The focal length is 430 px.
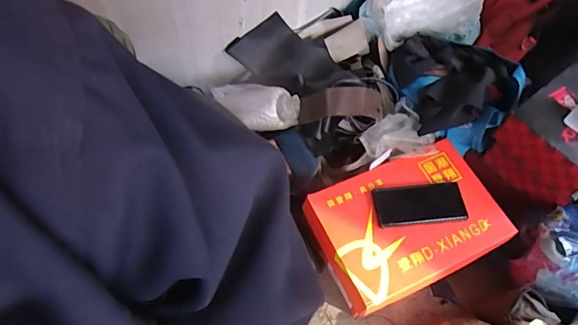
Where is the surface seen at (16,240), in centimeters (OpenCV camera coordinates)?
(-8.6, 2.5, 13.6)

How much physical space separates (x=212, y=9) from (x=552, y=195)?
2.197 ft

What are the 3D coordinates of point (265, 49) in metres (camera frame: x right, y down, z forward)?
(-0.045, -0.218, 0.825)

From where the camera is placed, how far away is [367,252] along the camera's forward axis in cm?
70.9

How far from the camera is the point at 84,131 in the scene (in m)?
0.142

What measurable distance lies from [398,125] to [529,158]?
0.229 metres

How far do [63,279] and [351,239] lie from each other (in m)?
0.603

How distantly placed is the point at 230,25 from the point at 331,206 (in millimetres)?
369

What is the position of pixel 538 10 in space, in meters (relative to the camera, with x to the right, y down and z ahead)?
(0.518, -0.315, 0.893)

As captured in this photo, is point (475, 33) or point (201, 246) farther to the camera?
point (475, 33)

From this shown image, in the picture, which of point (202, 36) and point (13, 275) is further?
point (202, 36)

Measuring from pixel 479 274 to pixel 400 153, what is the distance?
268mm

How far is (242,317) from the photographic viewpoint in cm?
26.0

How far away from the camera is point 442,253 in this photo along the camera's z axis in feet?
2.354

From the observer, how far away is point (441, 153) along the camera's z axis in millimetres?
800

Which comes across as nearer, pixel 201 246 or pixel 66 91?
pixel 66 91

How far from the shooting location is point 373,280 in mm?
690

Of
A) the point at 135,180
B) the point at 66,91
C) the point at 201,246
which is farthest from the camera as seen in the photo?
the point at 201,246

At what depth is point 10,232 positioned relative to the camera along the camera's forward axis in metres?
0.133

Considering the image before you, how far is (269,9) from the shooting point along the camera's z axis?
78.4cm

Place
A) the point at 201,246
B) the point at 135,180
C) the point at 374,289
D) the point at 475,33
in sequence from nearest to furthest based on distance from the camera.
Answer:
the point at 135,180, the point at 201,246, the point at 374,289, the point at 475,33

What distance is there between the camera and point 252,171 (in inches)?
9.16
